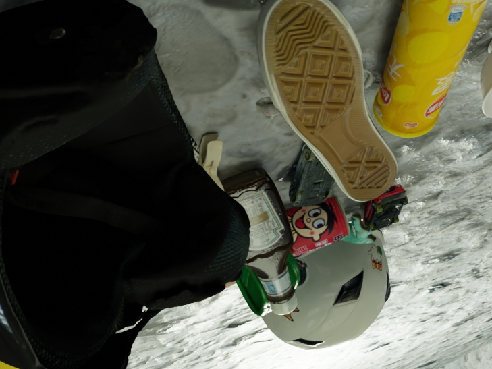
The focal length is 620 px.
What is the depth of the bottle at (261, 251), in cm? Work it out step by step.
Endpoints: (245, 170), (286, 315)
Actual size ≈ 18.9 cm
Apparent size = √((286 − 245)² + (315 − 170)²) = 151 px
Depth = focal length × actual size ÷ apparent size = 620 × 18.9 ÷ 151 = 77.6 cm
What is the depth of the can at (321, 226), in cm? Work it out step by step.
Endpoints: (291, 249), (348, 232)
Actual size ≈ 8.6 cm
Apparent size = √((348 − 291)² + (249 − 232)²) = 59 px
Depth = focal length × actual size ÷ apparent size = 620 × 8.6 ÷ 59 = 90.4 cm
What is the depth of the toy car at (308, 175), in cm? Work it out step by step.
Endpoints: (305, 144), (305, 206)
Actual size ≈ 7.7 cm
Apparent size = 206 − 144 = 62 px
Depth = focal length × actual size ÷ apparent size = 620 × 7.7 ÷ 62 = 77.0 cm
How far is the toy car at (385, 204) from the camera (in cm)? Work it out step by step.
Endpoints: (364, 224), (407, 196)
Actual size ≈ 7.7 cm
Apparent size = √((407 − 364)² + (224 − 196)²) = 51 px
Depth = focal length × actual size ÷ apparent size = 620 × 7.7 ÷ 51 = 93.6 cm
